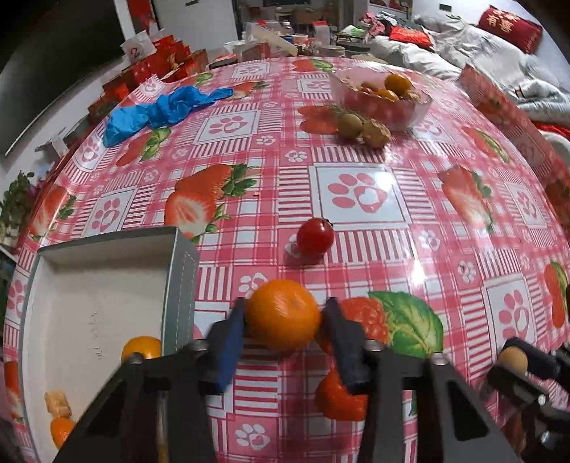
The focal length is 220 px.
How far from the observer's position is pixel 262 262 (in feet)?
0.474

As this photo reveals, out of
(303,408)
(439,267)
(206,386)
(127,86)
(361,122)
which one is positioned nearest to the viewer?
(206,386)

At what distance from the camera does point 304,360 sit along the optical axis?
0.358 ft

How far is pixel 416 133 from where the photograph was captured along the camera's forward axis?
0.221 meters

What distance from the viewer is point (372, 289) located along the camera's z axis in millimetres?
129

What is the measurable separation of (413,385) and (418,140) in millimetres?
250

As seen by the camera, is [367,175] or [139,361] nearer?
[139,361]

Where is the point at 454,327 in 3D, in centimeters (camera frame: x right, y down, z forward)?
(11.2, 6.1, 10.7)

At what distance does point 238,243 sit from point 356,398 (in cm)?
12.6

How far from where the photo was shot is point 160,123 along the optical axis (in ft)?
0.910

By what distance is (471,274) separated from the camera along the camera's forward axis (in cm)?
12.5

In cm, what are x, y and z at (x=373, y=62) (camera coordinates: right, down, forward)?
(20.8, -40.9, 39.1)

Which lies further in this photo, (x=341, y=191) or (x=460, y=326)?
(x=341, y=191)

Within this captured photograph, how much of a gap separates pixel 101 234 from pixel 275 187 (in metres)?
0.145

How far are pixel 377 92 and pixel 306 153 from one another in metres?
0.130

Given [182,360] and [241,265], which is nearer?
[182,360]

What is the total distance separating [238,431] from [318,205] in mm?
162

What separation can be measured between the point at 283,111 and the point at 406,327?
0.861ft

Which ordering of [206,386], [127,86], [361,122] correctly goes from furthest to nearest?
[127,86], [361,122], [206,386]

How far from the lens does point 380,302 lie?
0.123m

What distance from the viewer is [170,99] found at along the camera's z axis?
0.287 metres

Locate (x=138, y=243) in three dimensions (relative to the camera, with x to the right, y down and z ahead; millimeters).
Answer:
(-100, 7, 129)

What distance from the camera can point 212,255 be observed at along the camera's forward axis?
5.94 inches
